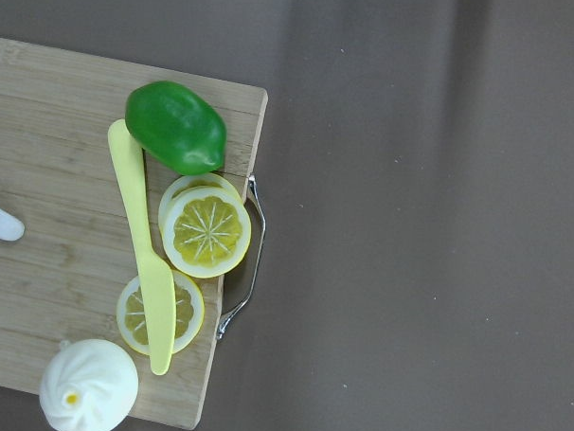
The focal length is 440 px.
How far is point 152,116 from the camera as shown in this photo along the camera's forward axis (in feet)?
0.871

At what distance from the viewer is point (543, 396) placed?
304 millimetres

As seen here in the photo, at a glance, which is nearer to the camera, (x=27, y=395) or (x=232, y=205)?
(x=232, y=205)

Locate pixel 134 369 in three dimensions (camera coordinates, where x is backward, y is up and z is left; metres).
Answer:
(-0.290, -0.102, 0.100)

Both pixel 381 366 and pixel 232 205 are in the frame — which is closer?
pixel 232 205

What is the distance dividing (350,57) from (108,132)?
0.599 feet

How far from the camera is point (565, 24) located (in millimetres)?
323

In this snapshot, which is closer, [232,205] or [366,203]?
[232,205]

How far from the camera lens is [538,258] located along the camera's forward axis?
311mm

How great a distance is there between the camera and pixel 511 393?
304 millimetres

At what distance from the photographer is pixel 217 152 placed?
273mm

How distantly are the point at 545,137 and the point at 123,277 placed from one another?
12.45 inches

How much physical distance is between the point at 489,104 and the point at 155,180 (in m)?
0.246

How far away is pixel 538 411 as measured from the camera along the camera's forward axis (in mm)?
303

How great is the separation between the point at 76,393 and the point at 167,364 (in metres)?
0.055

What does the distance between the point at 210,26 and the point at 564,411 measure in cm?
37.6

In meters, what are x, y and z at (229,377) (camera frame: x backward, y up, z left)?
(-0.309, -0.114, 0.040)

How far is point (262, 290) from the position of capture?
31.4cm

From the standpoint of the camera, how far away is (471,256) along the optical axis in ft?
1.024

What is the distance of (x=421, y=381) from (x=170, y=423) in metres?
0.174

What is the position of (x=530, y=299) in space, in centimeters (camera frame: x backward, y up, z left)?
(-30.9, -6.0, -17.3)
